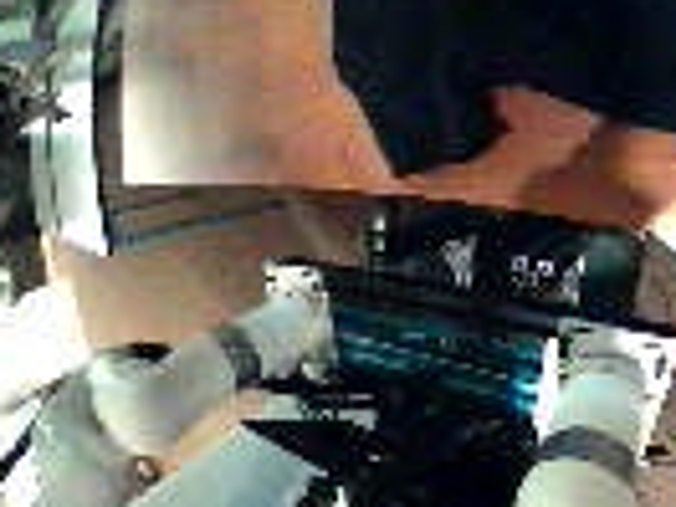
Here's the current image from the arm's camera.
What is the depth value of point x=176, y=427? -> 43.2 centimeters.
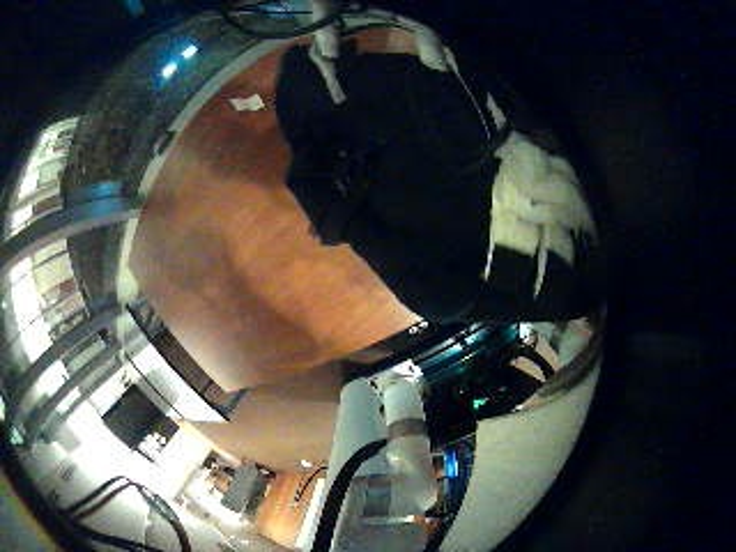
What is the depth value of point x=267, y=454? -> 297.3 centimeters.
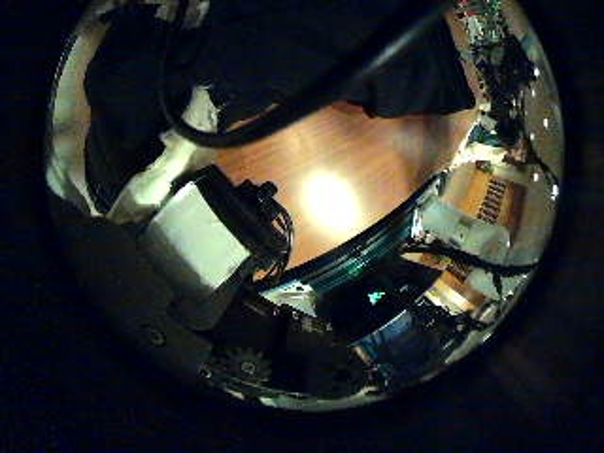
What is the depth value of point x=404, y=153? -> 16.4 centimeters.
